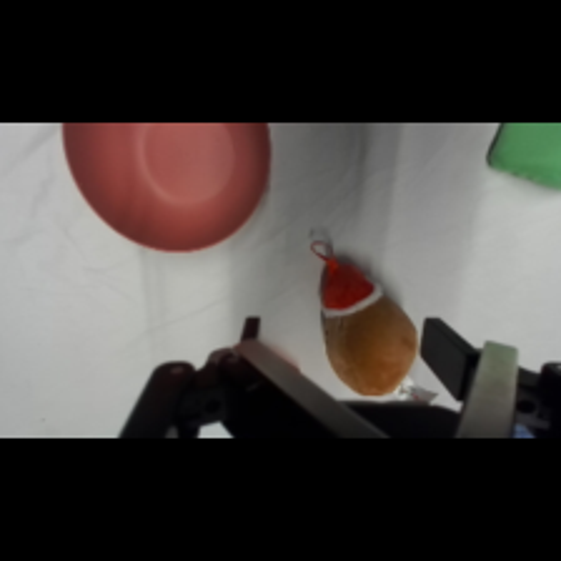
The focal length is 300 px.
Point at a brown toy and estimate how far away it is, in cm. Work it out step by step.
Location: (366, 336)
Endpoints: (325, 345), (382, 288)
Apparent size = √((382 - 325)² + (345 - 288)²) = 81 px
Physical size ≈ 8.1 cm
Depth = focal length × physical size / apparent size = 300 × 8.1 / 81 = 30.0 cm
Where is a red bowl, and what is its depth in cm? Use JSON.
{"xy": [166, 181], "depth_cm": 31.4}
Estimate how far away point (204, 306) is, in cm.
36.0
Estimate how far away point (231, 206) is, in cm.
30.5
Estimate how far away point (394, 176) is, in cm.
31.4
